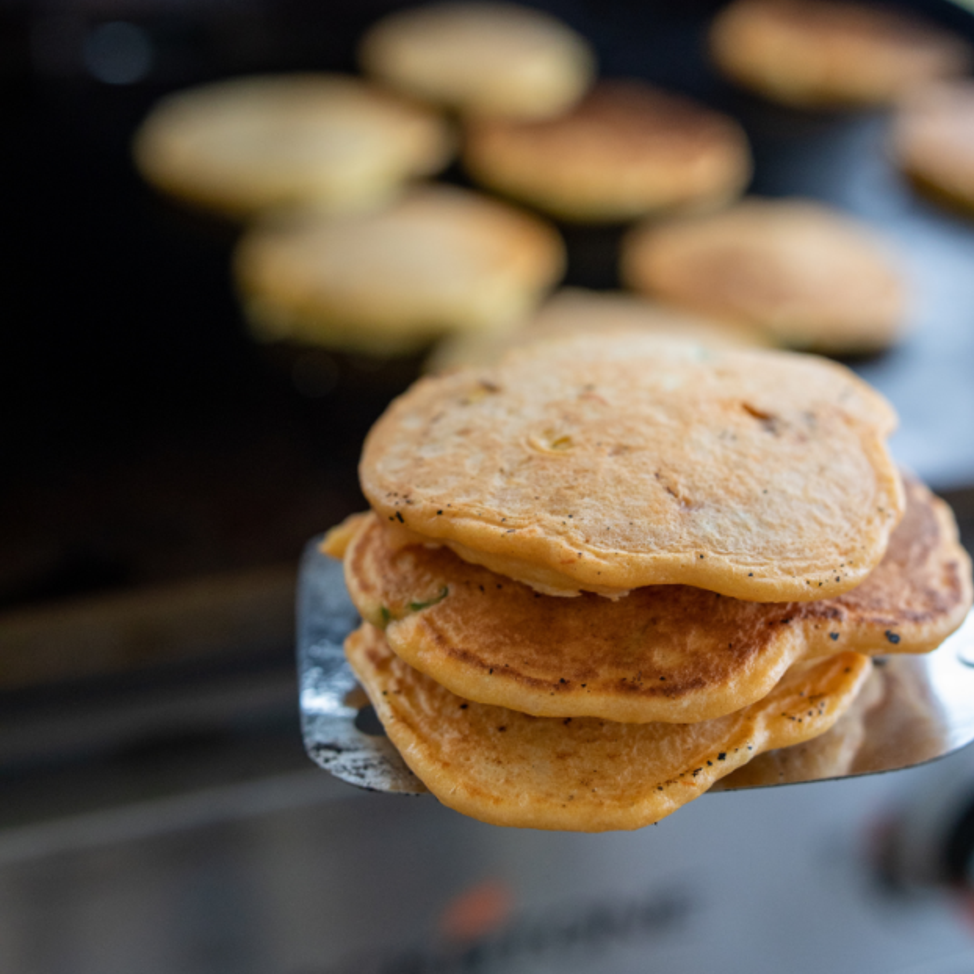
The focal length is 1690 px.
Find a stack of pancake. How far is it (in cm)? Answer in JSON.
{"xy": [631, 573], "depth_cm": 23.9}
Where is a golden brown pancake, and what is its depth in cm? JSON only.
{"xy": [650, 627], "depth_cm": 25.7}
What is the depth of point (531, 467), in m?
0.255
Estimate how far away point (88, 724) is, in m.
0.385
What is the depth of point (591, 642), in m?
0.255
